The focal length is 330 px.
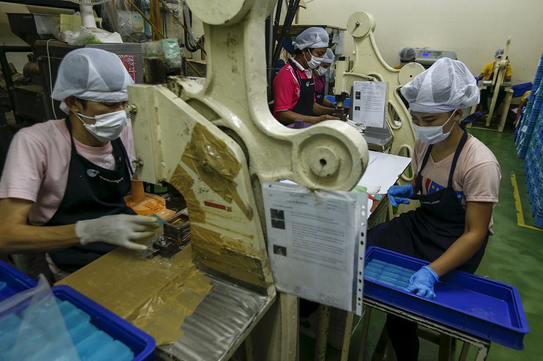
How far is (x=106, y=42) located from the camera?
7.93 ft

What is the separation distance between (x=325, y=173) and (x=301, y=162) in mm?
82

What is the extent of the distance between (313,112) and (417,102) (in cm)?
214

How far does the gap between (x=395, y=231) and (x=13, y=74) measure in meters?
4.09

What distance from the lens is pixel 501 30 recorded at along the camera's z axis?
7.35 m

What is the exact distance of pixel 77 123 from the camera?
1.41 metres

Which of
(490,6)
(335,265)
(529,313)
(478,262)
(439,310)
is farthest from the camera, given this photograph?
(490,6)

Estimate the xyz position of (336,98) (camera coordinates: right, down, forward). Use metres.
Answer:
(0.63, -0.79, 3.15)

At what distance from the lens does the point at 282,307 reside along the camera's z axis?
3.71ft

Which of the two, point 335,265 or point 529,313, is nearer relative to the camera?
point 335,265

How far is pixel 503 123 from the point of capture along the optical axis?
7223mm

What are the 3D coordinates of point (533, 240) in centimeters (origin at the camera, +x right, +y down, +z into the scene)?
(272, 63, 339)

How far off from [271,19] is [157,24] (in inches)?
70.1

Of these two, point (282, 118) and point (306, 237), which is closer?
point (306, 237)

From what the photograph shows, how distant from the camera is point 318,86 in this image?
368 centimetres

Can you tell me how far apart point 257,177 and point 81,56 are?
0.89 metres

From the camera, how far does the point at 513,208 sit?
403 cm

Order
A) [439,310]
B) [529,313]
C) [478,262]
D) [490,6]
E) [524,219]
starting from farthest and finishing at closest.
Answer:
[490,6] > [524,219] > [529,313] > [478,262] > [439,310]

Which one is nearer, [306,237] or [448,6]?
[306,237]

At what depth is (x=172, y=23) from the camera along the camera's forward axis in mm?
4129

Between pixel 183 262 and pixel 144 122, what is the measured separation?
56 centimetres

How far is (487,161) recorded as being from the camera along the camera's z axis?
138 centimetres

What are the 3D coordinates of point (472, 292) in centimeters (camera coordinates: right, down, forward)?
(81, 45, 132)
